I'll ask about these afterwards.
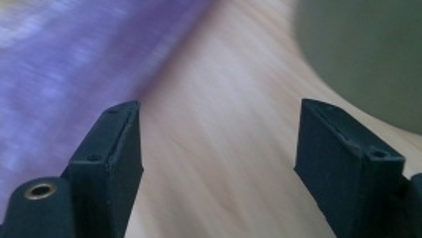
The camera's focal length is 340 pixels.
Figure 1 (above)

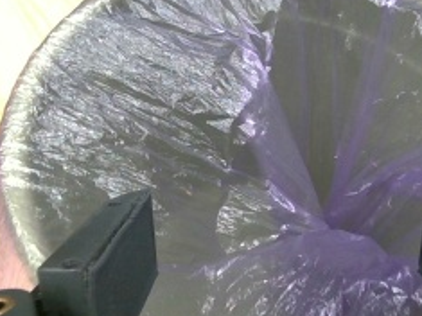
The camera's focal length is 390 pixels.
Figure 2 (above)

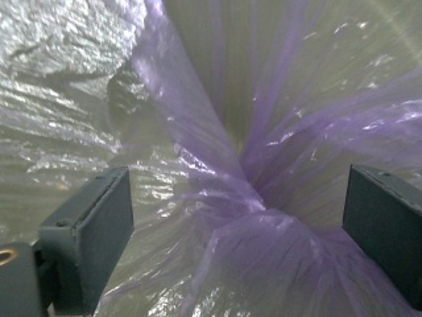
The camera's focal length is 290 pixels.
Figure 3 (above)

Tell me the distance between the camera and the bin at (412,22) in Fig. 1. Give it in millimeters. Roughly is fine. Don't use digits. One hundred forty millimetres
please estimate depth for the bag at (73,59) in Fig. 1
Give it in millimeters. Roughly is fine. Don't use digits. One hundred ninety-four millimetres
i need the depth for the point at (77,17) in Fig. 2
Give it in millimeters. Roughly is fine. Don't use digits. One hundred sixty-six millimetres
